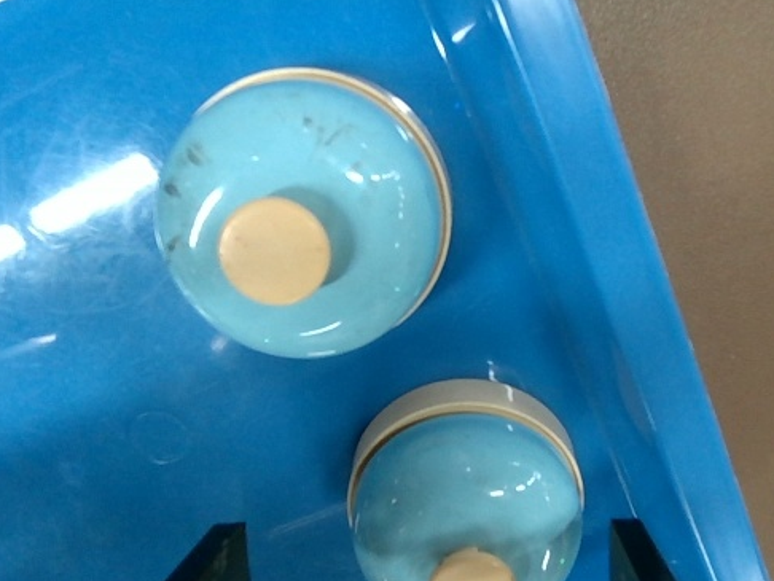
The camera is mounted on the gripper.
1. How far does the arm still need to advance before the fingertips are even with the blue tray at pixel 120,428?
0.8 centimeters
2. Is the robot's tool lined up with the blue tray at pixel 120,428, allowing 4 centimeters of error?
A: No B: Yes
A
